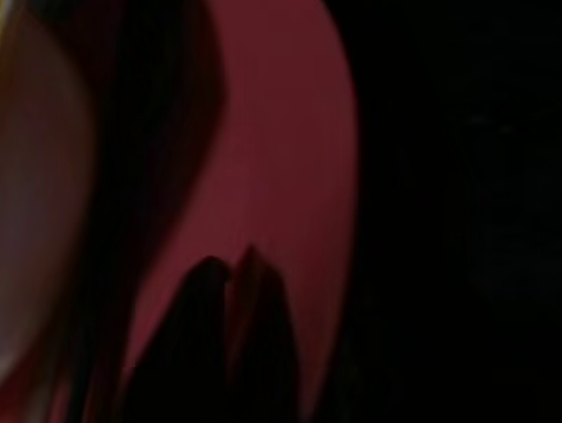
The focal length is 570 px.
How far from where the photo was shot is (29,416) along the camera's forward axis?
135 millimetres

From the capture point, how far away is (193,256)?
12.3 centimetres

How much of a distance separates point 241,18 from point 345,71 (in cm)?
4.2

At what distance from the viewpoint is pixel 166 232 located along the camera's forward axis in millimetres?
133

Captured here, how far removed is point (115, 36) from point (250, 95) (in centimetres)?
7.4

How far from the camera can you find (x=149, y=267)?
132 mm

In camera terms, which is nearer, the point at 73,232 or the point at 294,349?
the point at 294,349

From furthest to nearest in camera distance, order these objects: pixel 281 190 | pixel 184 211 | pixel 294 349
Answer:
pixel 184 211
pixel 281 190
pixel 294 349

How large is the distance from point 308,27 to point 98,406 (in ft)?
0.30

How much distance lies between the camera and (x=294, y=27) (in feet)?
0.37

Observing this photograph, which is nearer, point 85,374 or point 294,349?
point 294,349

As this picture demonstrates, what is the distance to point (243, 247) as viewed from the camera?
0.353ft

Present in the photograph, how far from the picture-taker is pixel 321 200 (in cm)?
9.3

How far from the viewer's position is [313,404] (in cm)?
7.5

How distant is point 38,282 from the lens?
4.98 inches

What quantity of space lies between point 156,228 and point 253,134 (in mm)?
36

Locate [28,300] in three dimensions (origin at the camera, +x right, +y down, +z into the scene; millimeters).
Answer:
(-57, 20, 125)

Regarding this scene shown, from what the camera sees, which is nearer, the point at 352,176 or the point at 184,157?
the point at 352,176

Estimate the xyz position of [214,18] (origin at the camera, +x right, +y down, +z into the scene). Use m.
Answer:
(-0.017, -0.048, 0.138)

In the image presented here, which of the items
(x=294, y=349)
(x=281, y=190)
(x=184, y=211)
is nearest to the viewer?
(x=294, y=349)

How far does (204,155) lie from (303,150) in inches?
1.49

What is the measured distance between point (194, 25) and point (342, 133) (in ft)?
0.23

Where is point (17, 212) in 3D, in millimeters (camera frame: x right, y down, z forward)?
(-59, 0, 122)
